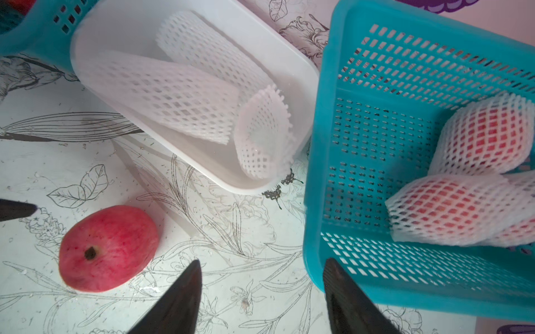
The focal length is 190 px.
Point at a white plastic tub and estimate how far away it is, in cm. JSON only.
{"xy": [119, 26], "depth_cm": 20.4}
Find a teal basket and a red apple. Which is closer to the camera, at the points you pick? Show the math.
Teal basket: pixel (409, 64), depth ≈ 23.3 cm
Red apple: pixel (108, 247), depth ≈ 16.5 cm
Depths: 16.5 < 23.3
Closer: red apple
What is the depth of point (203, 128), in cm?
20.5
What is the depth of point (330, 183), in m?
0.27
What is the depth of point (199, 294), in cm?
9.4
